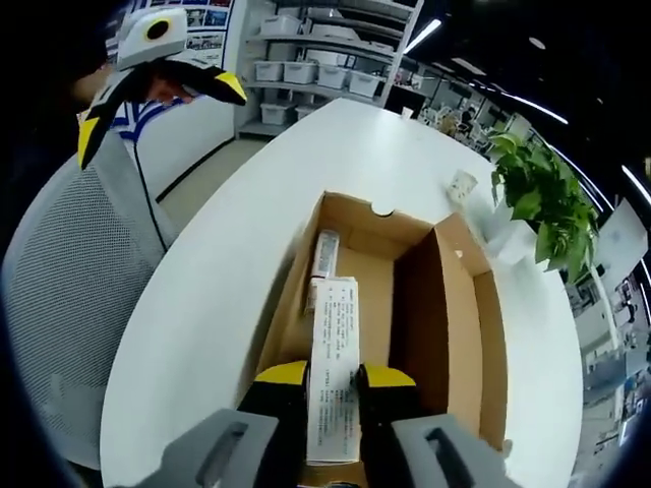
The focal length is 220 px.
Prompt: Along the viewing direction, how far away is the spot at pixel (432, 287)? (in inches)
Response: approximately 9 in

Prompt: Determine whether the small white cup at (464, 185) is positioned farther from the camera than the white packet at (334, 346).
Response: yep

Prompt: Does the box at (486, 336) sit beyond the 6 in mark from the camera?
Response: yep

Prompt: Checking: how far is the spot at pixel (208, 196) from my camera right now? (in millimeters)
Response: approximately 1369 mm

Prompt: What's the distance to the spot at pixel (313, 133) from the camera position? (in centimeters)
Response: approximately 58 cm

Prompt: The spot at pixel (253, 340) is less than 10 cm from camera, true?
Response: nope

